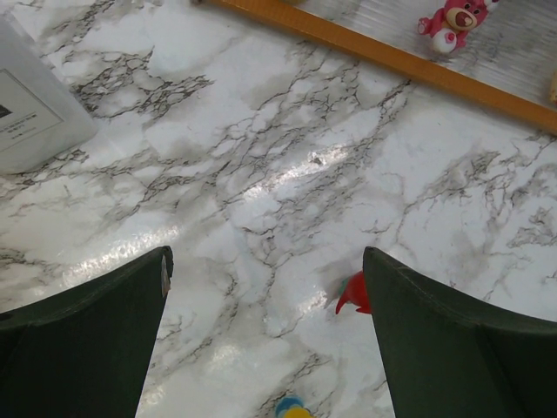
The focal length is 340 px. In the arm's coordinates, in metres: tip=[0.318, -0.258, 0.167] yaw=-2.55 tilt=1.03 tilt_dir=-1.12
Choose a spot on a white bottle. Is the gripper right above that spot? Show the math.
White bottle: at (43, 121)
Where the gripper would land: (234, 259)
Gap right in the image ≈ -0.129 m
Gap up in the image ≈ 0.086 m
Image right, in the arm's axes = (cos(yaw), sin(yaw)) = (cos(-2.55), sin(-2.55)) = (-0.830, -0.558)
Image up, in the arm's axes = (-sin(yaw), cos(yaw)) = (0.558, -0.830)
Move = gap right * image right + gap up * image up = -0.129 * (-0.830, -0.558) + 0.086 * (0.558, -0.830) = (0.155, 0.001) m
New position = tip + move = (0.318, -0.258) + (0.155, 0.001) = (0.473, -0.257) m
Distance to move = sqrt(0.155^2 + 0.001^2) = 0.155 m
Lined up (within 0.02 m)? 0.155 >= 0.02, so no
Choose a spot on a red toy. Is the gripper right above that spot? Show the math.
Red toy: at (354, 293)
Where the gripper would land: (234, 259)
Gap right in the image ≈ 0.094 m
Gap up in the image ≈ -0.028 m
Image right, in the arm's axes = (cos(yaw), sin(yaw)) = (cos(-2.55), sin(-2.55)) = (-0.830, -0.558)
Image up, in the arm's axes = (-sin(yaw), cos(yaw)) = (0.558, -0.830)
Move = gap right * image right + gap up * image up = 0.094 * (-0.830, -0.558) + (-0.028) * (0.558, -0.830) = (-0.094, -0.029) m
New position = tip + move = (0.318, -0.258) + (-0.094, -0.029) = (0.224, -0.287) m
Distance to move = sqrt((-0.094)^2 + (-0.029)^2) = 0.098 m
Lined up (within 0.02 m)? 0.098 >= 0.02, so no
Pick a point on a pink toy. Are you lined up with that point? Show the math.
Pink toy: at (453, 21)
Where the gripper would land: (234, 259)
Gap right in the image ≈ 0.187 m
Gap up in the image ≈ 0.210 m
Image right, in the arm's axes = (cos(yaw), sin(yaw)) = (cos(-2.55), sin(-2.55)) = (-0.830, -0.558)
Image up, in the arm's axes = (-sin(yaw), cos(yaw)) = (0.558, -0.830)
Move = gap right * image right + gap up * image up = 0.187 * (-0.830, -0.558) + 0.210 * (0.558, -0.830) = (-0.038, -0.279) m
New position = tip + move = (0.318, -0.258) + (-0.038, -0.279) = (0.280, -0.537) m
Distance to move = sqrt((-0.038)^2 + (-0.279)^2) = 0.282 m
Lined up (within 0.02 m)? 0.282 >= 0.02, so no
